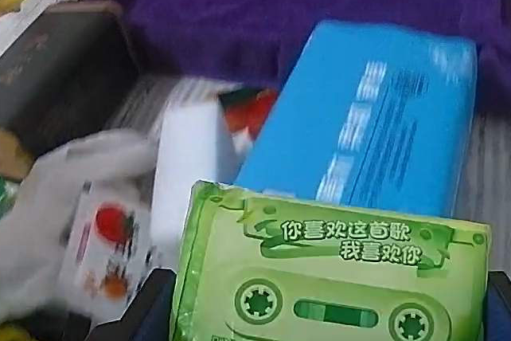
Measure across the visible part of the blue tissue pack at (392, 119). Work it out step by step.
Real size ≈ 8.7 cm
Edge pixels: (277, 100), (469, 132)
Size in the image = √((469 - 277)² + (132 - 100)²) = 195 px
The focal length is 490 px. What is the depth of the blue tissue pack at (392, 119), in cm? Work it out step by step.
Distance from the camera = focal length × real size / size in the image = 490 × 8.7 / 195 = 21.9 cm
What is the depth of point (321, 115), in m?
0.211
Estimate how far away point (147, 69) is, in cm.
33.6
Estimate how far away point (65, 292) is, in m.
0.183
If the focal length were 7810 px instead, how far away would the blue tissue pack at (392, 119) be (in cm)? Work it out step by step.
Distance from the camera = focal length × real size / size in the image = 7810 × 8.7 / 195 = 348.4 cm
